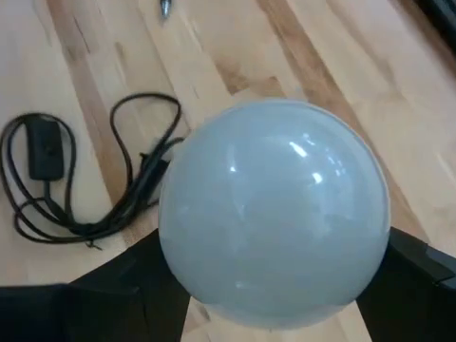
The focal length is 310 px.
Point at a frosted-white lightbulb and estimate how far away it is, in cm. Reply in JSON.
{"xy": [274, 218], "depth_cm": 7.1}
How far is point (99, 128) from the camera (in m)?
0.296
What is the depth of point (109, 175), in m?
0.284
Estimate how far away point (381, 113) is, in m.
0.269
